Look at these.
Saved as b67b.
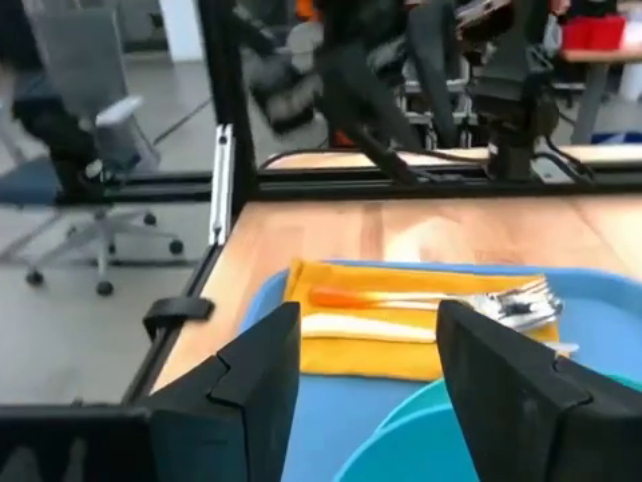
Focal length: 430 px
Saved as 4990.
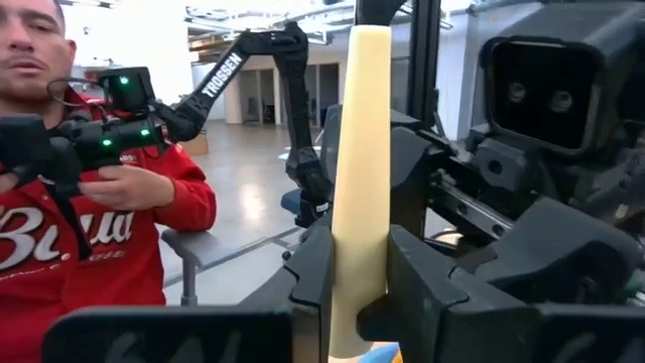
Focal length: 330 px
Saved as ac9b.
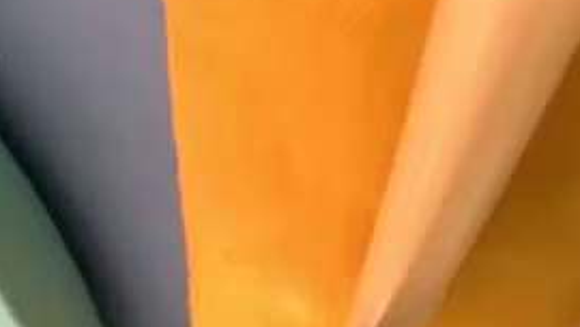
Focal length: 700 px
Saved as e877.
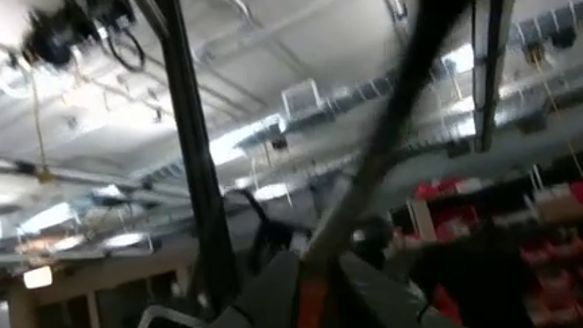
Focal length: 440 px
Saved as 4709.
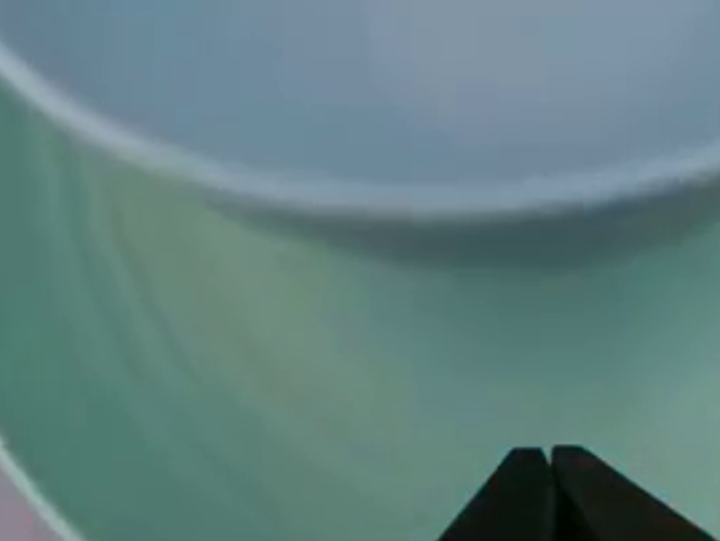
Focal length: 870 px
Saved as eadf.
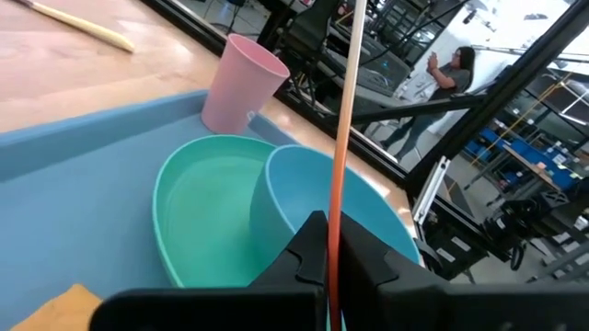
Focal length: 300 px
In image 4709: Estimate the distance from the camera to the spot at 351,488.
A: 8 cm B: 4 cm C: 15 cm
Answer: C
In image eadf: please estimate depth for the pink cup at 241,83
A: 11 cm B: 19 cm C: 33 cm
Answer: C
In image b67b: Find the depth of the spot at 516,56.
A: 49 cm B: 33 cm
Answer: A
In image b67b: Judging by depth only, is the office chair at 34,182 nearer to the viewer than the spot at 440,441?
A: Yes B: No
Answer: B
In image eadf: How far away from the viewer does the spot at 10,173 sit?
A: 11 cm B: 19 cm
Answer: B
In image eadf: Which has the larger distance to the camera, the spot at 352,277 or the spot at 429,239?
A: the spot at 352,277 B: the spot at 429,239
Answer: B
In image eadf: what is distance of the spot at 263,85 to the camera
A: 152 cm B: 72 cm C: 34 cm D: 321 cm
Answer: C
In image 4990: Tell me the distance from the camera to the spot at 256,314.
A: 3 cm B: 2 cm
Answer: A
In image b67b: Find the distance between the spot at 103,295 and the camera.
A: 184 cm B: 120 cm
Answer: A
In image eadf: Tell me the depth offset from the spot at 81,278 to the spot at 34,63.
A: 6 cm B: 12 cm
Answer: B
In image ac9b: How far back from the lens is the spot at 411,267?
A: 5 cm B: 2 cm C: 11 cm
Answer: C
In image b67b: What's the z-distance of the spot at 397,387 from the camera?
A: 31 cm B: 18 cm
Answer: A
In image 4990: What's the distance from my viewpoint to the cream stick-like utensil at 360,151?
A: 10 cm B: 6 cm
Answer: A
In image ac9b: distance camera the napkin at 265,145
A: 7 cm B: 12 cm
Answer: B
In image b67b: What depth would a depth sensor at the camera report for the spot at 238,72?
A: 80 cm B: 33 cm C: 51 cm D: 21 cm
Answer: C
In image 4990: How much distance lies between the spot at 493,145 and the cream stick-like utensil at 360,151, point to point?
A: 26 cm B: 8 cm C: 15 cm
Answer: B
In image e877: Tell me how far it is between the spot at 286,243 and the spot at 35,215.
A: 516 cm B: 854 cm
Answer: A
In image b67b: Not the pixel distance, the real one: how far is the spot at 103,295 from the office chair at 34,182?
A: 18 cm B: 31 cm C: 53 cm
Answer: C
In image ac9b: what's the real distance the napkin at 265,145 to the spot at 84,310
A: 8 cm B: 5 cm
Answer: A
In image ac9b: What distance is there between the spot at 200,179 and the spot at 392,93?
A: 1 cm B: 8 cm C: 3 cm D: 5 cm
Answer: D
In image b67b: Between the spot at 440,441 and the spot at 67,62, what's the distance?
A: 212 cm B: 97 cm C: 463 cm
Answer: A
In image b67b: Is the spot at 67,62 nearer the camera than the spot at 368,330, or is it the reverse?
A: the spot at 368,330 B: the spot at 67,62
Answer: A
